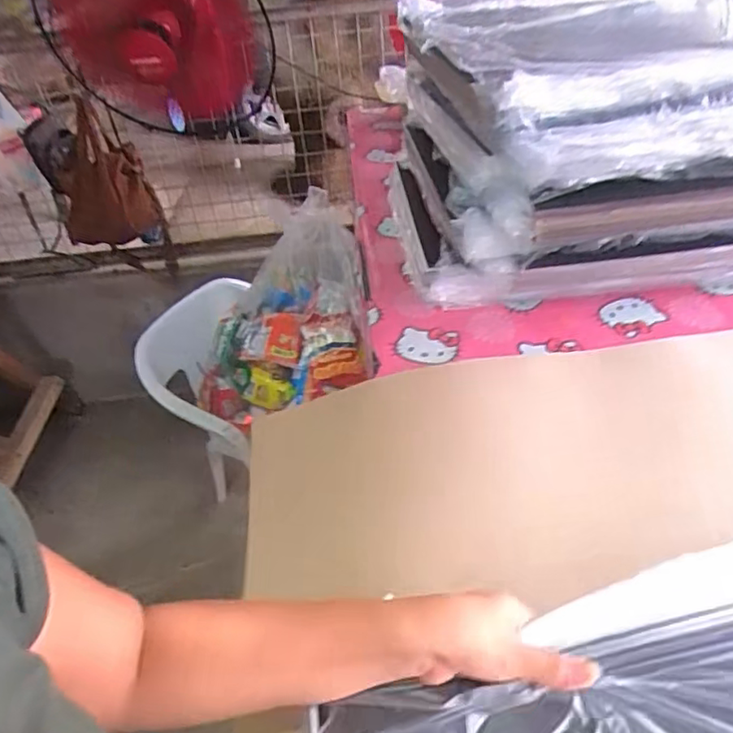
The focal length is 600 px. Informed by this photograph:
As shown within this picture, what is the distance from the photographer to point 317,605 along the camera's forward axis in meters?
0.394

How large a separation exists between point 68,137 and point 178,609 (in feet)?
5.015

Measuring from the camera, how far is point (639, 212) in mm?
696

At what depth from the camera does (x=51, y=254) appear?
5.802 feet

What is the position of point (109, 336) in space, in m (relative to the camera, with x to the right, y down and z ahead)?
(-0.821, -0.095, 1.900)

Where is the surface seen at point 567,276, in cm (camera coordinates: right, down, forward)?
(25.6, -11.4, 75.9)

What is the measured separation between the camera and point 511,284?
0.779 m

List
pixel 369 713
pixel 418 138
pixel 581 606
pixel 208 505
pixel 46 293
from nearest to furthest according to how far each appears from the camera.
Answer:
1. pixel 369 713
2. pixel 581 606
3. pixel 418 138
4. pixel 208 505
5. pixel 46 293

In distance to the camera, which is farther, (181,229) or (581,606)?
(181,229)

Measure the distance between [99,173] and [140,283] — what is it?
0.369 meters

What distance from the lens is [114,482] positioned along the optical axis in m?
1.882

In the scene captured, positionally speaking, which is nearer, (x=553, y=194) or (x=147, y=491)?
(x=553, y=194)

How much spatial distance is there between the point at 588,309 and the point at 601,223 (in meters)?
0.136

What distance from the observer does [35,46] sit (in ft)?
4.452

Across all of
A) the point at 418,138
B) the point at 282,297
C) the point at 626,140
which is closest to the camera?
the point at 626,140

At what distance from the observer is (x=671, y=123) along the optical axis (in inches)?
25.14

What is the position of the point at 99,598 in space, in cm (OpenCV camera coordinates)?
(-15.1, 13.2, 33.8)

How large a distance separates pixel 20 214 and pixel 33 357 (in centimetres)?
46.4

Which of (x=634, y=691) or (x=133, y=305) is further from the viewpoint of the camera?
(x=133, y=305)

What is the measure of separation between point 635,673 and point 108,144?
5.247 ft

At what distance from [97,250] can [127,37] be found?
0.727 metres

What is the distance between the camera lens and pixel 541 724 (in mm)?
372

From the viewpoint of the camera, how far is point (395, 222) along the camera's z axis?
1.011 m
